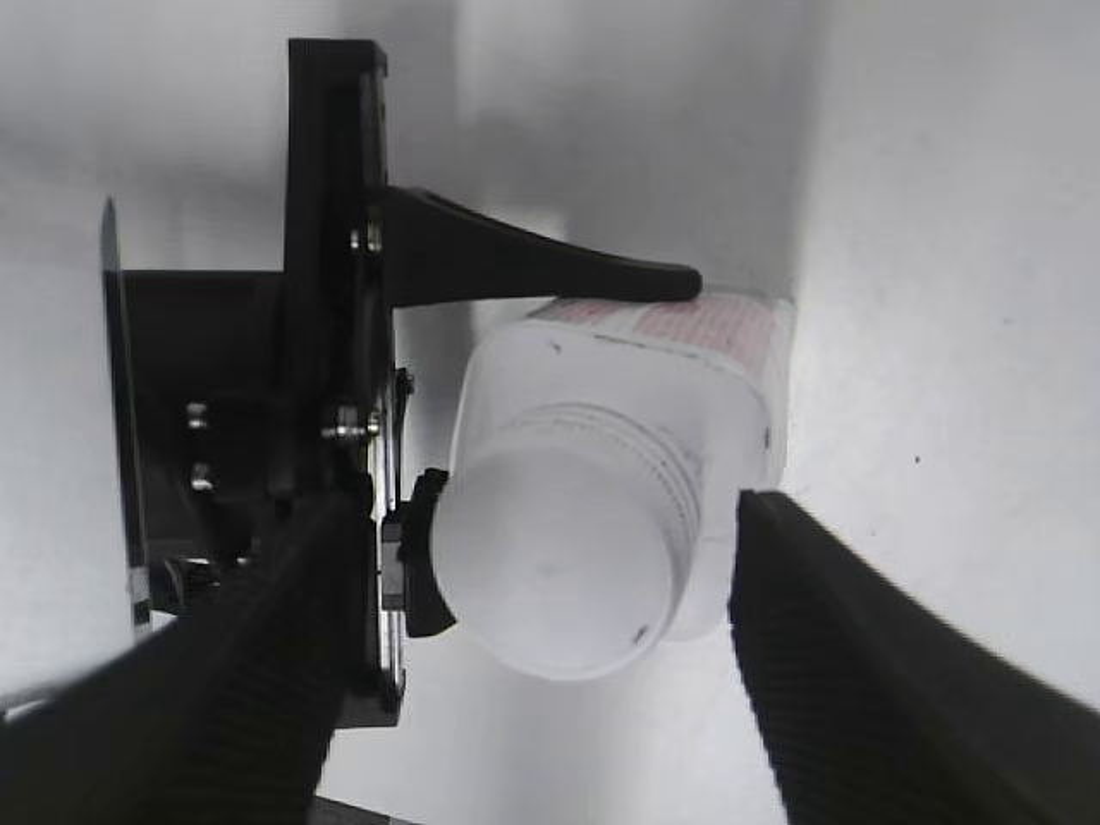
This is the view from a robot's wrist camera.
1. I'd like to know the width of the cap.
3.6 cm
2. distance from camera to the cap?
12.3 cm
